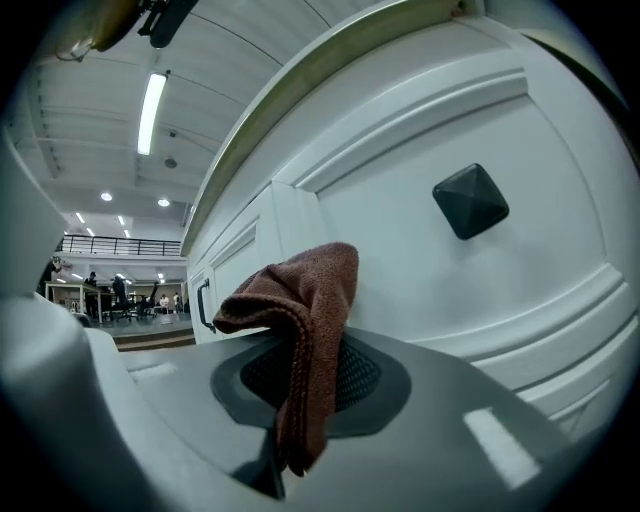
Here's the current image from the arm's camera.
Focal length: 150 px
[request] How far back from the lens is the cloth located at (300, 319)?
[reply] Depth: 7.6 cm.
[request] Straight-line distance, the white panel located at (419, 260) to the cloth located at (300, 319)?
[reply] About 7.7 cm, straight-line.
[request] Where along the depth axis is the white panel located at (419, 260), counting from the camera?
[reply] That's 8.1 cm.
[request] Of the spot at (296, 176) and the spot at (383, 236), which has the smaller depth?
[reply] I'd say the spot at (383, 236).
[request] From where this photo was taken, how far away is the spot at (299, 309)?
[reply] I'd say 7.8 cm.
